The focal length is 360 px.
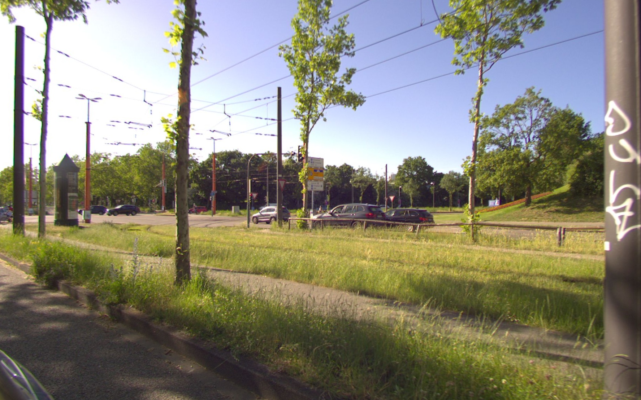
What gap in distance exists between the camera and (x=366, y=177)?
62374mm

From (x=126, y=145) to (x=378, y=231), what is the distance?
628 inches

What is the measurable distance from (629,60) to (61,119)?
1822 cm

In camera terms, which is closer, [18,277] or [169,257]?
[18,277]

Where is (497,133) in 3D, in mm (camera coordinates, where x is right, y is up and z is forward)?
(17843, 6537, 36887)

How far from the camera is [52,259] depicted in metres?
7.82

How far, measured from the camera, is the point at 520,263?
8.03 meters

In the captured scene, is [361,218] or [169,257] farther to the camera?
[361,218]

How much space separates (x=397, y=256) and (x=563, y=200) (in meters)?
33.3

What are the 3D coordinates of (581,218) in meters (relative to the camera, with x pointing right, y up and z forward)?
(21.37, -1.47, 30.25)

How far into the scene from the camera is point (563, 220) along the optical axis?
3062 cm

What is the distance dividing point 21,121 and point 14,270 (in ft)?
26.9

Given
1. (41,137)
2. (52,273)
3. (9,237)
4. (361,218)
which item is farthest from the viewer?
(361,218)

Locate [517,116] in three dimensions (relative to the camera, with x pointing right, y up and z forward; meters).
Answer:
(18.90, 7.85, 35.27)

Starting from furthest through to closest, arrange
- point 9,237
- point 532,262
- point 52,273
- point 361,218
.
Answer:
point 361,218 → point 9,237 → point 532,262 → point 52,273

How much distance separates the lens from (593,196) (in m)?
32.7

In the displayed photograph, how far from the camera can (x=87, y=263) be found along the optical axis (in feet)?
25.5

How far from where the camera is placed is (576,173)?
34.8 meters

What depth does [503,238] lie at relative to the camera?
13303 millimetres

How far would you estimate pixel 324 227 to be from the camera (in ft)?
69.9

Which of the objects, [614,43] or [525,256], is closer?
[614,43]

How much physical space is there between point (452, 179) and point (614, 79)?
2806 inches

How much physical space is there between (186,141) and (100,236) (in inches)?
473
